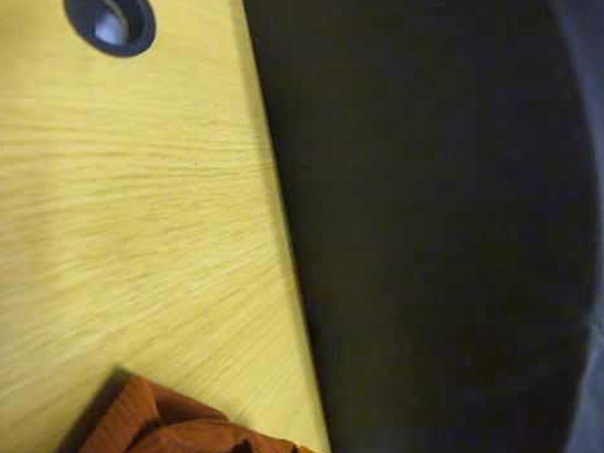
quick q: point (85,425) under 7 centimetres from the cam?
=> no
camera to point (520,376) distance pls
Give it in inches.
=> 7.7
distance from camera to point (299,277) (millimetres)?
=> 284
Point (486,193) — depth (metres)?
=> 0.199
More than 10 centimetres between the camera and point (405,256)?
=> yes
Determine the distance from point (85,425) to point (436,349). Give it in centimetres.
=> 19.4
